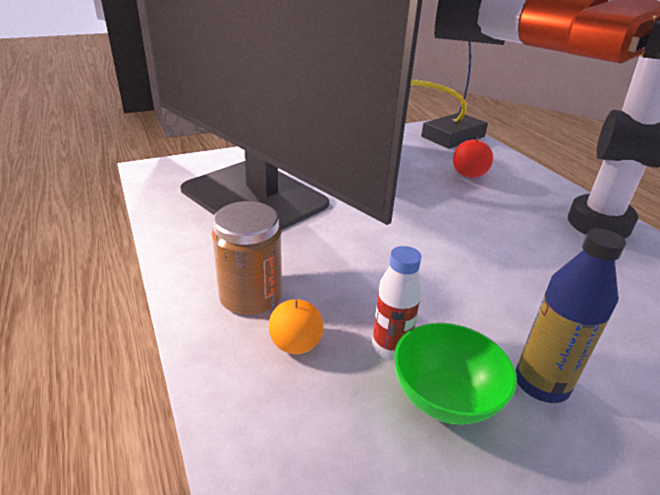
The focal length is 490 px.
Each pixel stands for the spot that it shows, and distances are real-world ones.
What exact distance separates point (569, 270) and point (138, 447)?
3.312 ft

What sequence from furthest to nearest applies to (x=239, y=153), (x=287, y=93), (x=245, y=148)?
(x=239, y=153)
(x=245, y=148)
(x=287, y=93)

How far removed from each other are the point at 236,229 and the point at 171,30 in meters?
0.463

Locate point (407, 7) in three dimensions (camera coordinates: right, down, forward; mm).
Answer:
(75, -233, 477)

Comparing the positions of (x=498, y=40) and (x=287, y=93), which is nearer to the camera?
(x=498, y=40)

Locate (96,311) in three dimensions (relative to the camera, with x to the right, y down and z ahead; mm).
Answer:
(-697, 192, 1437)

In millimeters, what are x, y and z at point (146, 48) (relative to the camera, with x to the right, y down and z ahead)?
(-948, -1027, 2496)

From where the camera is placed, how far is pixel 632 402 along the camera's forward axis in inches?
20.02

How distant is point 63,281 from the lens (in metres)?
1.542

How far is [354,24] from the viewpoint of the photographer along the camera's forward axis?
0.530 meters

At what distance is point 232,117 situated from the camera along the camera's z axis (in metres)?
0.766

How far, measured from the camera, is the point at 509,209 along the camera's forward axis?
2.701 feet

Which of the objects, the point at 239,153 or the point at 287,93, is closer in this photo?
the point at 287,93

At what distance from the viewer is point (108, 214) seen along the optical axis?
188.1 cm

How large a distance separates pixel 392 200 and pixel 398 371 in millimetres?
218

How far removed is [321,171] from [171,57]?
381mm

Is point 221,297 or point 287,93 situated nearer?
point 221,297

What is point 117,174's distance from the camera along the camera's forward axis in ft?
7.080

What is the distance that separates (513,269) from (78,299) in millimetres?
1305

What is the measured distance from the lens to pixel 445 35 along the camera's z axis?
0.555 meters

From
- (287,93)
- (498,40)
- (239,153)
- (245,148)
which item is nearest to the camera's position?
(498,40)

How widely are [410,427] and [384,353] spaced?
0.088 metres

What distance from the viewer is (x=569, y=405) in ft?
1.644
